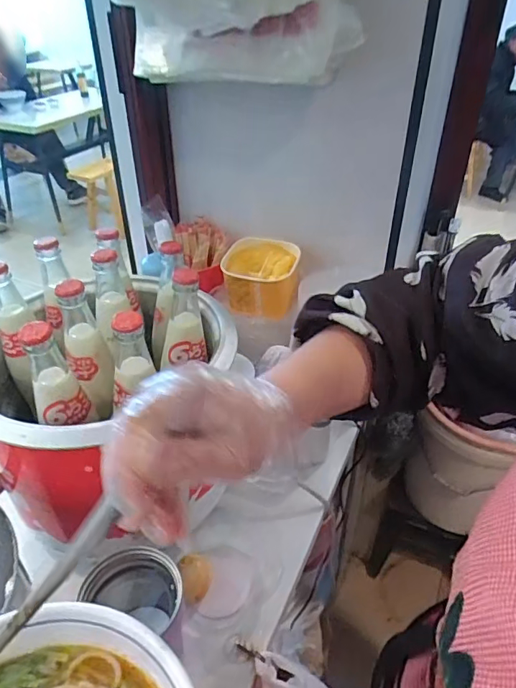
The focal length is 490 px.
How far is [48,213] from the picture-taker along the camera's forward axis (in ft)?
7.91

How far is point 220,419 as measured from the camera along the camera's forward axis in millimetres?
282

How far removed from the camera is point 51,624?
1.001 feet

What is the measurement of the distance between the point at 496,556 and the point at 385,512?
1195 millimetres

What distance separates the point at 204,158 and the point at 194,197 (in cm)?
15.8

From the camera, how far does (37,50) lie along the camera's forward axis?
7.110 feet

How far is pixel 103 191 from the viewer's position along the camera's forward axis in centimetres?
244.5

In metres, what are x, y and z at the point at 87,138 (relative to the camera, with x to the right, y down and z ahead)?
(-0.757, -0.910, 2.184)

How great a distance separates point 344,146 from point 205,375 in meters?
0.65

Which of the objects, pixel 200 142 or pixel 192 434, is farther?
pixel 200 142

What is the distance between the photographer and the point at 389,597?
1.44 m

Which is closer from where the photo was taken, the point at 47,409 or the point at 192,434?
the point at 192,434

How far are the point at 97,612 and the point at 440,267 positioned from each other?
35.3 cm

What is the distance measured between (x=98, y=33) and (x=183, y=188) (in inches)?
13.02

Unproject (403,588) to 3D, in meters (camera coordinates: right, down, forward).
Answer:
(0.431, 0.725, 1.458)

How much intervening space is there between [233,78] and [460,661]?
553 millimetres

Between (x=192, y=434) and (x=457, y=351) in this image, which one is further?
(x=457, y=351)

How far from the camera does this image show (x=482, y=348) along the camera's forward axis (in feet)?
1.13

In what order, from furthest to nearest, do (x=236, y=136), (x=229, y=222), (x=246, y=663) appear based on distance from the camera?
(x=229, y=222), (x=236, y=136), (x=246, y=663)

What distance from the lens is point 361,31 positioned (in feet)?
1.59

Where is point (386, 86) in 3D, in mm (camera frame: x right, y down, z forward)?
(178, -358, 684)

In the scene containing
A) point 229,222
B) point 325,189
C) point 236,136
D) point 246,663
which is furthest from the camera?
point 229,222

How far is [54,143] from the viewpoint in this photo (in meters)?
2.19
